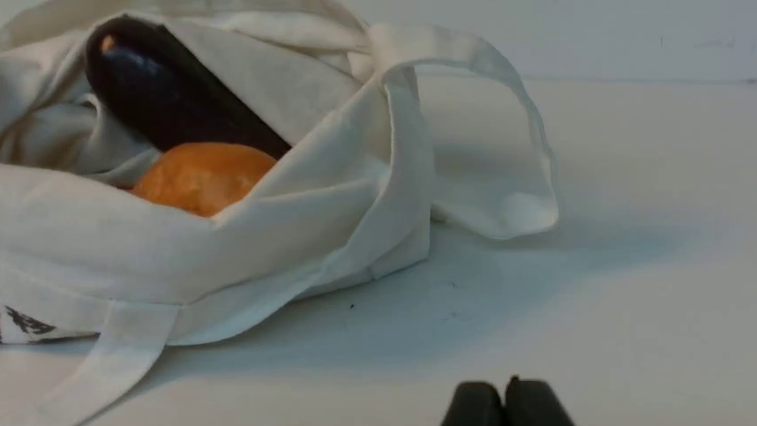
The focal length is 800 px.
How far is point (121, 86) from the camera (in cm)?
33.9
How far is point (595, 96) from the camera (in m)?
0.530
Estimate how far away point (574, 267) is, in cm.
38.0
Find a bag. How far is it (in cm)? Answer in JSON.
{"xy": [55, 259], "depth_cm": 28.7}
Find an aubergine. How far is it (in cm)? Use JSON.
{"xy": [156, 87], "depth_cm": 34.0}
